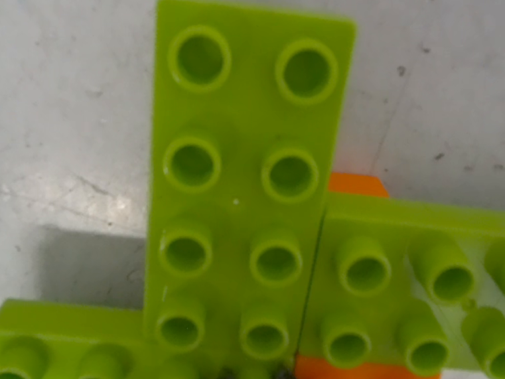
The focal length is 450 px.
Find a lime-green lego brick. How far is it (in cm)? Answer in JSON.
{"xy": [486, 251], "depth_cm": 8.4}
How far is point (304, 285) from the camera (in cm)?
8.5
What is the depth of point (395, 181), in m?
0.10
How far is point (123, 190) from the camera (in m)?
0.10
